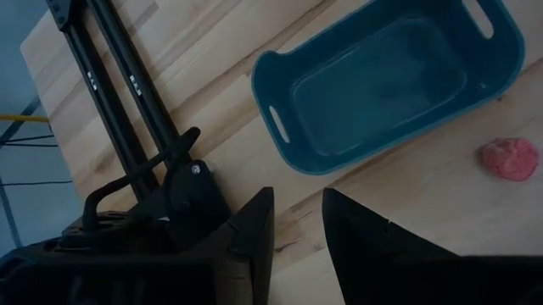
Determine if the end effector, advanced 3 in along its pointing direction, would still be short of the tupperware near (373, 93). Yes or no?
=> Yes
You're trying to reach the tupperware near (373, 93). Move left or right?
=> Right
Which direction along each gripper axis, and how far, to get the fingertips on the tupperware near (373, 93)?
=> Right 2.9 in, up 1.0 in, forward 5.4 in
